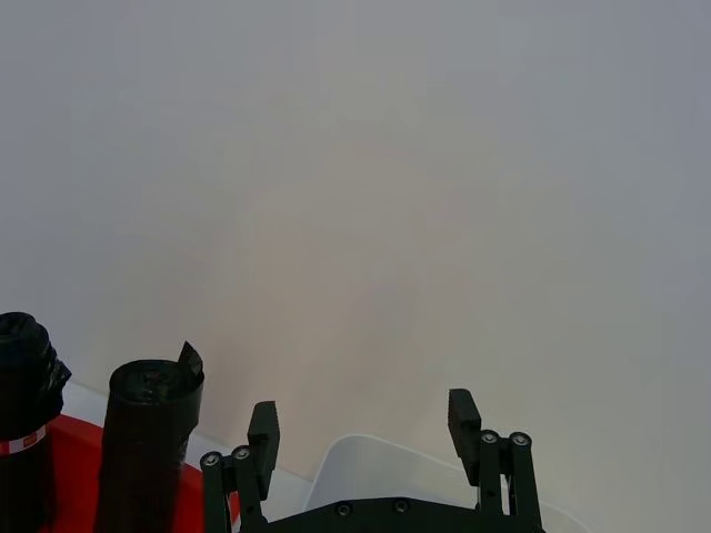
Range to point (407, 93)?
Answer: Around 28.0 cm.
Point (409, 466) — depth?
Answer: Around 31.2 cm.
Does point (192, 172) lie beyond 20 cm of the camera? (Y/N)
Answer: Y.
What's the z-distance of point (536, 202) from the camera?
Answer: Around 28.4 cm.
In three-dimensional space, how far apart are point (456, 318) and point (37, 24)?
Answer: Around 37.8 cm.
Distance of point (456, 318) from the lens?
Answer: Around 32.2 cm.
